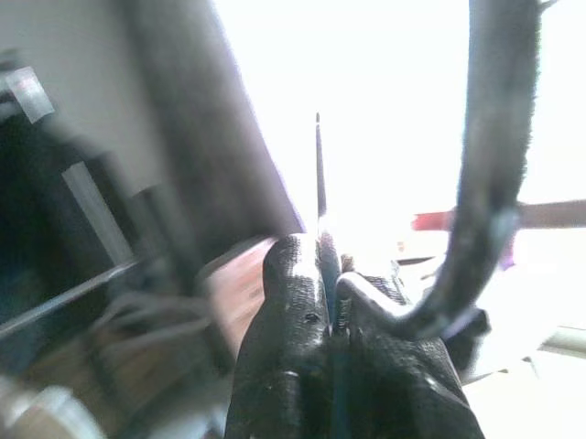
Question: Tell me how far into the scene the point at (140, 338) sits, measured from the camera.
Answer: Around 89.4 centimeters

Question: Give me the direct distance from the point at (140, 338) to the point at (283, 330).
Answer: Around 95.0 centimeters

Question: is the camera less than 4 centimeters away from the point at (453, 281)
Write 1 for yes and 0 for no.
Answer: 0

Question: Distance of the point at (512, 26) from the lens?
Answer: Around 4.6 centimeters

